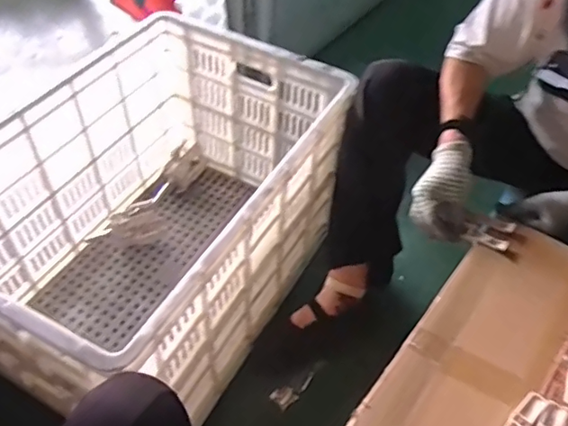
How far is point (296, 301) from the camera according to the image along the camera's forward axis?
1173mm

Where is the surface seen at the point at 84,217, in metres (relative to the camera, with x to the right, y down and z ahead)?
(-0.433, 0.009, 1.215)

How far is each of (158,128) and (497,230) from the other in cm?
81.2

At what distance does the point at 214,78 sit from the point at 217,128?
0.143m

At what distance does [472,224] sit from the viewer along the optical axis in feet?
2.769

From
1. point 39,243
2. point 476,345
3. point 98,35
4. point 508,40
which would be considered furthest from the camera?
point 98,35

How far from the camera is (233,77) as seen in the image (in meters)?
1.187

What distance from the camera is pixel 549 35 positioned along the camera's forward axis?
2.740ft

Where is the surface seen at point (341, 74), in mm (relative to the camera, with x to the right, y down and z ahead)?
(113, -270, 1049)

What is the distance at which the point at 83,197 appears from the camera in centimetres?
118.5

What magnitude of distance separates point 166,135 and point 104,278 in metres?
0.369

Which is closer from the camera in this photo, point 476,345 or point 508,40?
point 476,345

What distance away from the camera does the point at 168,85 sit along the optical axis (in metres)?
1.272

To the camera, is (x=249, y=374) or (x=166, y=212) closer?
(x=249, y=374)

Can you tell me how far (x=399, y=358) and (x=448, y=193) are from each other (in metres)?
0.273

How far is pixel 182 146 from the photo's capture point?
4.428 ft

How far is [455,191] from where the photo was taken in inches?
33.16

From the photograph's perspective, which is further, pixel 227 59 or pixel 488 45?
pixel 227 59

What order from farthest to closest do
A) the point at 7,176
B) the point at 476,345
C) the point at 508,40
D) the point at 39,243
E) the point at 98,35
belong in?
the point at 98,35 → the point at 39,243 → the point at 7,176 → the point at 508,40 → the point at 476,345

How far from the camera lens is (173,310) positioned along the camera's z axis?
2.267ft

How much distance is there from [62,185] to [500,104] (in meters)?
0.884

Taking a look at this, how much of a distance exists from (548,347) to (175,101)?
3.160ft

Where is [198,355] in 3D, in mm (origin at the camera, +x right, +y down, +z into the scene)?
(-132, 222, 872)
